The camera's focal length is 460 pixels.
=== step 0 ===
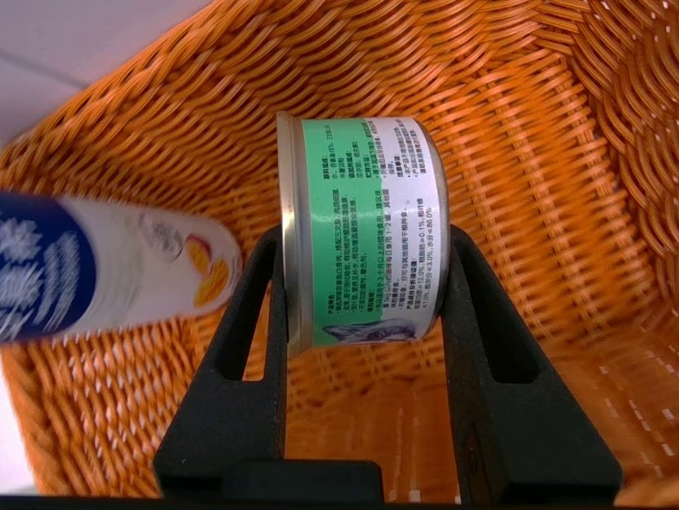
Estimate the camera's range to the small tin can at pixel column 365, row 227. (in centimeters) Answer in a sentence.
The small tin can at pixel column 365, row 227 appears at a camera distance of 9.3 cm.
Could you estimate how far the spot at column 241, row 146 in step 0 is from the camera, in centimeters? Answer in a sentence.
The spot at column 241, row 146 in step 0 is at a depth of 22.7 cm.
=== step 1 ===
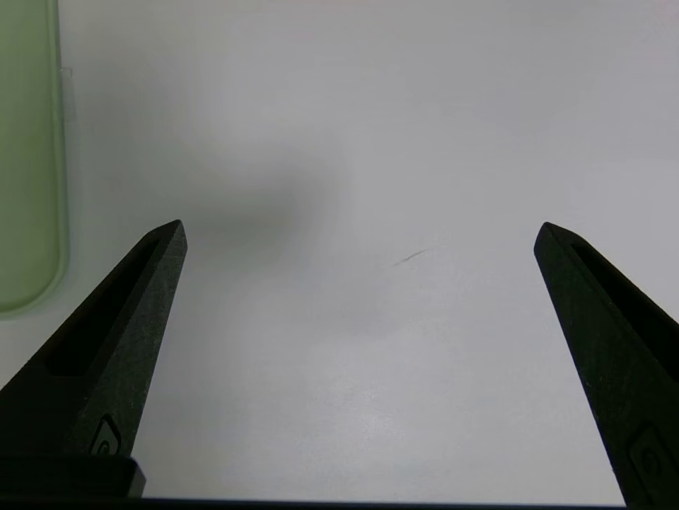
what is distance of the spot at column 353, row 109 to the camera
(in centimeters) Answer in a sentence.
From the viewpoint of this photo, the spot at column 353, row 109 is 28.5 cm away.
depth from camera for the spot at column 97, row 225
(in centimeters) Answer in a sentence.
From where the picture was taken, the spot at column 97, row 225 is about 25.6 cm away.
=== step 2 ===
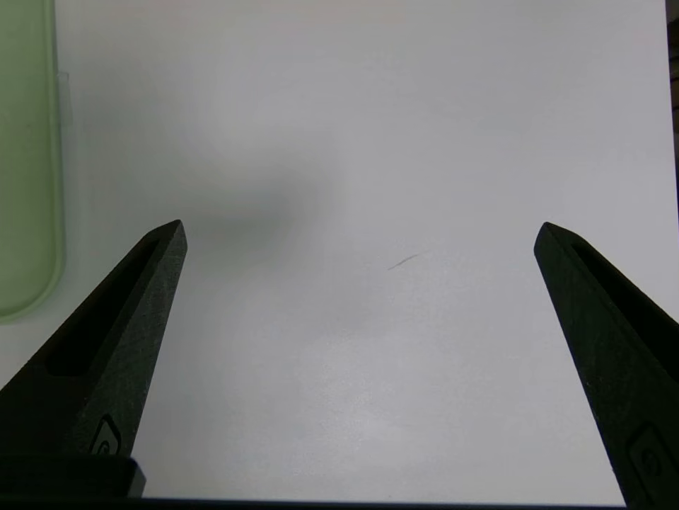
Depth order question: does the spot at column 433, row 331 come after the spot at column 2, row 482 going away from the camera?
yes
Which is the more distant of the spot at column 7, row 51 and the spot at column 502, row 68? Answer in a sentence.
For the spot at column 7, row 51 versus the spot at column 502, row 68, the deeper object is the spot at column 502, row 68.
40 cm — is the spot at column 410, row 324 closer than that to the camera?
yes
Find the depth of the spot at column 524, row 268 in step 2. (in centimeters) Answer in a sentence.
The distance between the lens and the spot at column 524, row 268 in step 2 is 30.8 cm.
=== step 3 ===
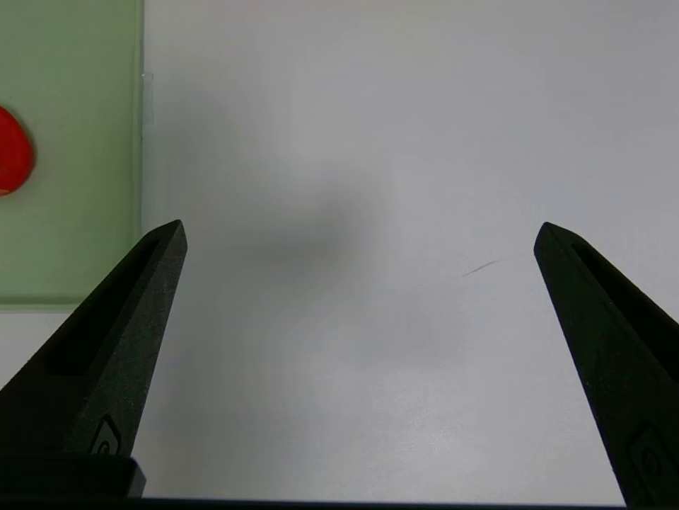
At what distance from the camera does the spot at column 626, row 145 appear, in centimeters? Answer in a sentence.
The distance from the camera to the spot at column 626, row 145 comes out to 28.7 cm.
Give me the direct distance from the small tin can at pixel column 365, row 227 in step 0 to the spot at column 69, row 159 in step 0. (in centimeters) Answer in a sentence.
The estimated distance from the spot at column 69, row 159 in step 0 to the small tin can at pixel column 365, row 227 in step 0 is 17.4 cm.
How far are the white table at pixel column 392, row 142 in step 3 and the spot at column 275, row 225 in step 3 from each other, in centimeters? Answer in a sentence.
The distance separating the white table at pixel column 392, row 142 in step 3 and the spot at column 275, row 225 in step 3 is roughly 8.6 cm.
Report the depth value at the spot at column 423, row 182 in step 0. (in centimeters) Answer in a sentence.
The estimated depth of the spot at column 423, row 182 in step 0 from the camera is 9.8 cm.
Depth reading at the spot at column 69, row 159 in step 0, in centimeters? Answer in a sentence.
Looking through the camera, the spot at column 69, row 159 in step 0 is about 20.4 cm away.
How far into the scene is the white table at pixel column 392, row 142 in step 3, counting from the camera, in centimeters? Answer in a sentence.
The white table at pixel column 392, row 142 in step 3 appears at a camera distance of 27.8 cm.
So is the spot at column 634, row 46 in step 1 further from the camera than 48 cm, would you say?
no
